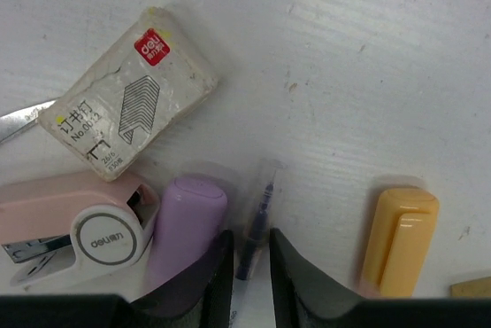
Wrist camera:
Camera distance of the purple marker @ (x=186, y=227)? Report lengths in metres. 0.128 m.
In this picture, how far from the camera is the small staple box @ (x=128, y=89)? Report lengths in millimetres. 110 mm.
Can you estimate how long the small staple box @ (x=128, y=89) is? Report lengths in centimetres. 5.3 cm.
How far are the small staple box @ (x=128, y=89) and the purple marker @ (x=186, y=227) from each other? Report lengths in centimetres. 5.1 cm.
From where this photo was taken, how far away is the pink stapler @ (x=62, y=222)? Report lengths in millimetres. 120 mm.
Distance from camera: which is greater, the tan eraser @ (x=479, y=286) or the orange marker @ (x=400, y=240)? The tan eraser.
